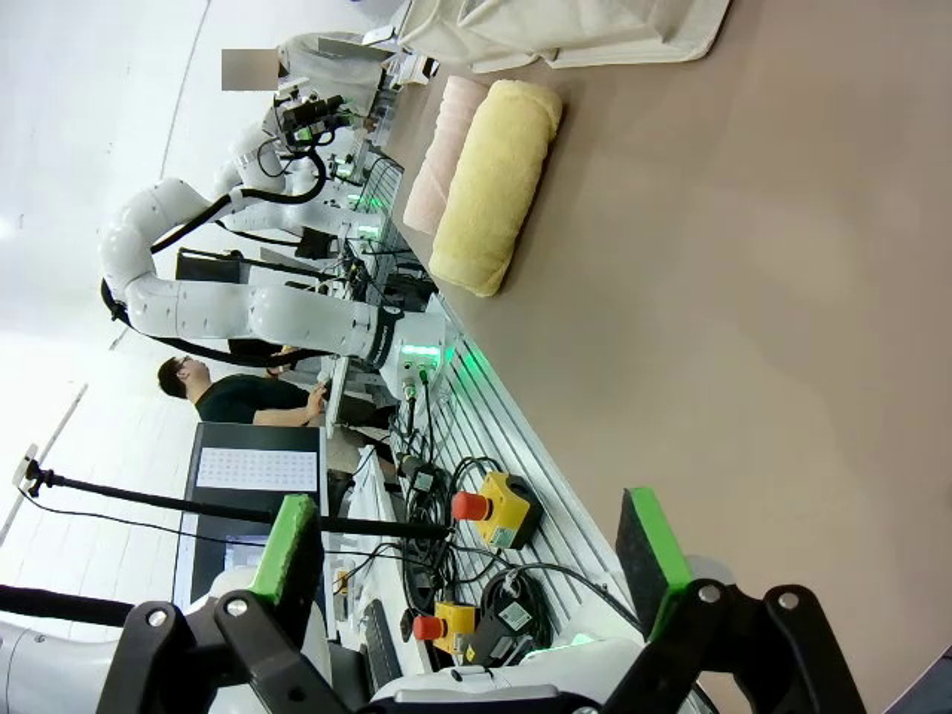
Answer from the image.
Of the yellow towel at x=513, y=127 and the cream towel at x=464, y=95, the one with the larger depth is the cream towel.
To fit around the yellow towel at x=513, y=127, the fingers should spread 7.8cm.
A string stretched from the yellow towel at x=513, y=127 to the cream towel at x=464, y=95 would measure 20.9cm.
